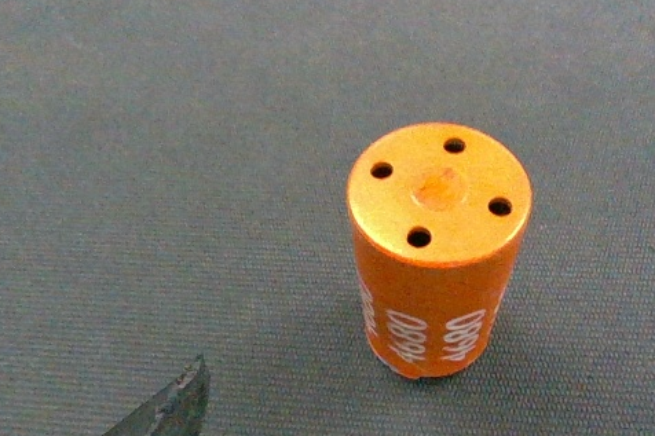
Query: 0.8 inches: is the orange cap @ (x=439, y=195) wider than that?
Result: Yes
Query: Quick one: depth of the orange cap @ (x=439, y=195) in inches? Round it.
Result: Around 6 inches
